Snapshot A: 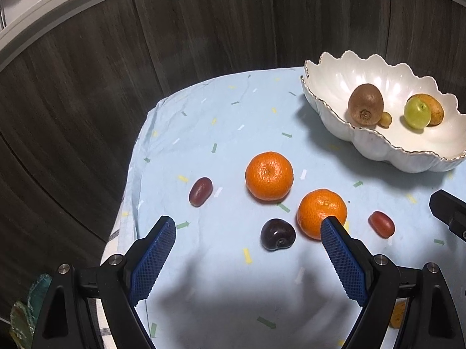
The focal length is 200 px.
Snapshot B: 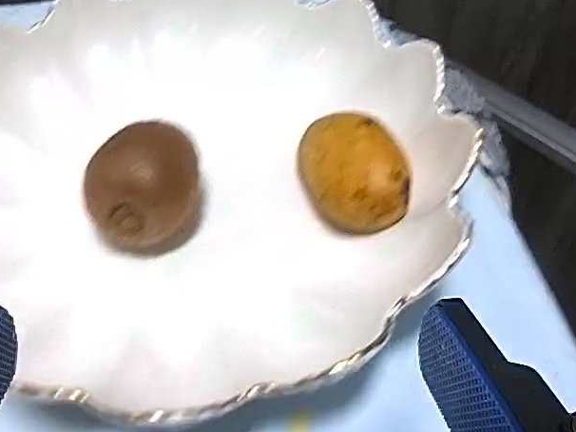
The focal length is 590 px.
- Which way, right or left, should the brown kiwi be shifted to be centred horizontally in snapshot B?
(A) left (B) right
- B
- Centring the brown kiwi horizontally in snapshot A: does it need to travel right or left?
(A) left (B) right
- A
